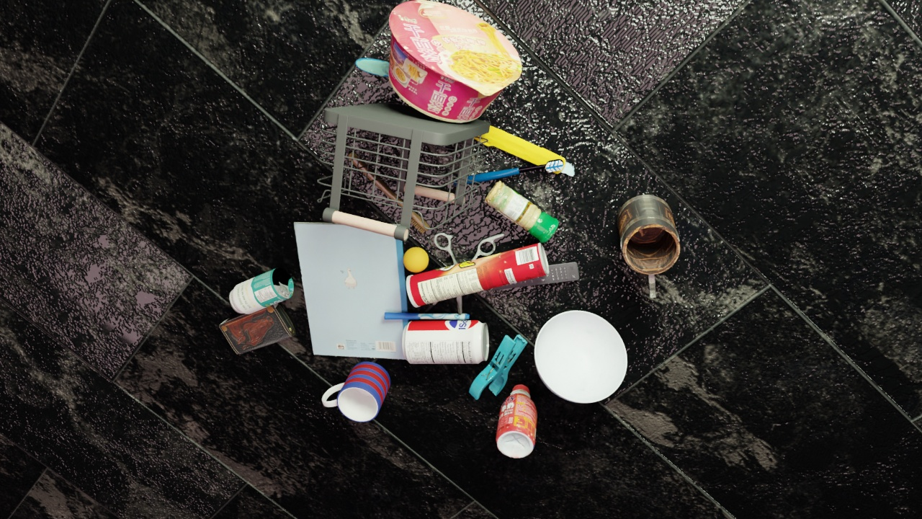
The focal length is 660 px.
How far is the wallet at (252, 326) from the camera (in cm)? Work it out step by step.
Edges: (226, 339), (289, 318)
Physical span across the line of sight ≈ 11.8 cm
Apparent span = √((289 - 226)² + (339 - 318)²) = 66 px
Depth = focal length · physical span / apparent span = 660 · 11.8 / 66 = 118.0 cm
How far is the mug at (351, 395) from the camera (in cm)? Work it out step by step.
Edges: (376, 362), (347, 418)
Physical span across the line of sight ≈ 11.0 cm
Apparent span = √((376 - 347)² + (418 - 362)²) = 63 px
Depth = focal length · physical span / apparent span = 660 · 11.0 / 63 = 115.2 cm
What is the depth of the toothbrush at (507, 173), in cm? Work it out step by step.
Edges: (467, 177), (563, 166)
Physical span across the line of sight ≈ 14.2 cm
Apparent span = √((563 - 467)² + (177 - 166)²) = 97 px
Depth = focal length · physical span / apparent span = 660 · 14.2 / 97 = 96.6 cm
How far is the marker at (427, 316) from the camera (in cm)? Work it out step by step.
Edges: (383, 316), (469, 317)
Physical span across the line of sight ≈ 14.2 cm
Apparent span = √((469 - 383)² + (317 - 316)²) = 86 px
Depth = focal length · physical span / apparent span = 660 · 14.2 / 86 = 109.0 cm
